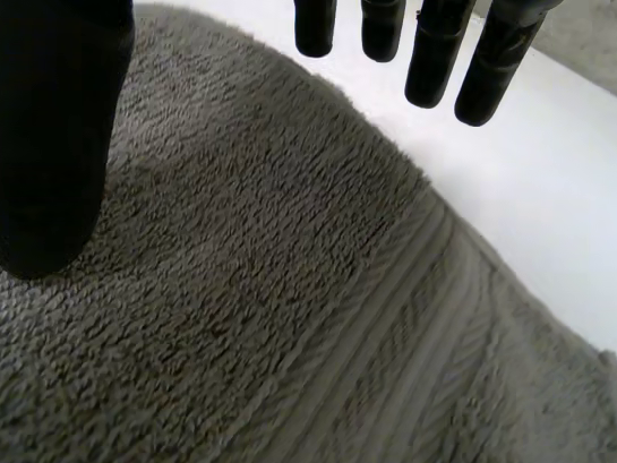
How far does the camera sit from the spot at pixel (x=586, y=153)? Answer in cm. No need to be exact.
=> 37 centimetres.
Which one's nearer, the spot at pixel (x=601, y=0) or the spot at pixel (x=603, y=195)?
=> The spot at pixel (x=603, y=195).
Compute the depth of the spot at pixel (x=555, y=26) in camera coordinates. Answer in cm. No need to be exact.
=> 49 centimetres.
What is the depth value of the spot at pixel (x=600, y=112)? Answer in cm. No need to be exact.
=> 43 centimetres.
